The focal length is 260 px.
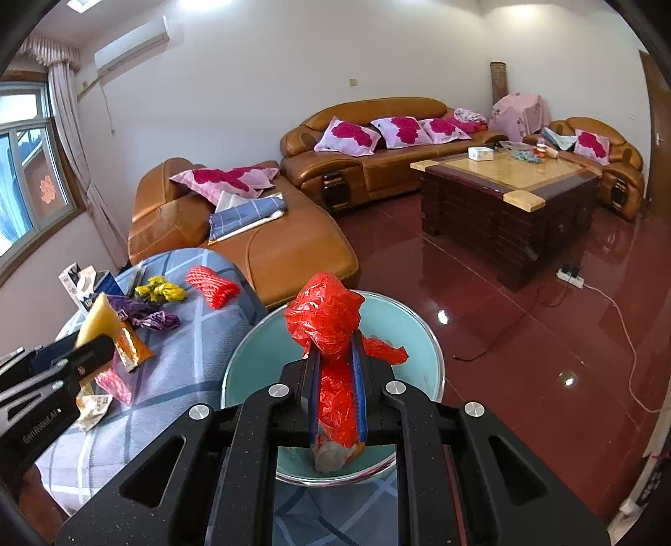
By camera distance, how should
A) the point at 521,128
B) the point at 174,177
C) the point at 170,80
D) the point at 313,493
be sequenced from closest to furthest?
1. the point at 313,493
2. the point at 174,177
3. the point at 170,80
4. the point at 521,128

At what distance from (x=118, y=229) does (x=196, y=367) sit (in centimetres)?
267.9

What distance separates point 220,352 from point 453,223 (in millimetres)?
1309

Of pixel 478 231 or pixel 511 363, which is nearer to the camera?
pixel 511 363

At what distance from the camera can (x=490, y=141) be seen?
2.006m

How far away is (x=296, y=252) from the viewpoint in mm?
908

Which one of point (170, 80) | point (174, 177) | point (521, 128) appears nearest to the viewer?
point (174, 177)

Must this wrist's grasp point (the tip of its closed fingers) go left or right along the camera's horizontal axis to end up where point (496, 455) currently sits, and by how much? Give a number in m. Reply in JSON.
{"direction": "right", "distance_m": 0.044}

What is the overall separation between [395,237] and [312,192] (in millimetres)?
663

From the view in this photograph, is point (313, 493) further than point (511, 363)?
No

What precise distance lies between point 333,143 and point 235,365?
2085 millimetres

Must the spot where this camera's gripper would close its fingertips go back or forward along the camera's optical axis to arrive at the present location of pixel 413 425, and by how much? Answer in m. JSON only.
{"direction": "back", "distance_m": 0.072}

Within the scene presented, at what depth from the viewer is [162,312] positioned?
0.958 feet

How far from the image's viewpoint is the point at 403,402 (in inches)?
2.62

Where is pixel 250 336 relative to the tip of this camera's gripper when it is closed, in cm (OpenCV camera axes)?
(-9.6, 3.4, 15.7)

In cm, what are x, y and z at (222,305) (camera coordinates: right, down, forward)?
(-14.1, 3.8, 31.3)

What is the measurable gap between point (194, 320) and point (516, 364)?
0.993 metres

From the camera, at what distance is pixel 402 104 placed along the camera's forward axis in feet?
7.342

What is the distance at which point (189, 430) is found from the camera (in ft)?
0.173

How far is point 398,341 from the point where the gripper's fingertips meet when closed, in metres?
0.199

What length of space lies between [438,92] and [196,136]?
2.968m

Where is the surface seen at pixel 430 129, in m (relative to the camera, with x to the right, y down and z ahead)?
(0.947, -1.406, 2.078)

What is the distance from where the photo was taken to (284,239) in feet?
3.181

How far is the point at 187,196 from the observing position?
1274 mm

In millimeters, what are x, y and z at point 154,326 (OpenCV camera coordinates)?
(-237, 69, 285)

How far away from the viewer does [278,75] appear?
1994 millimetres

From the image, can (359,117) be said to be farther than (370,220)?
Yes
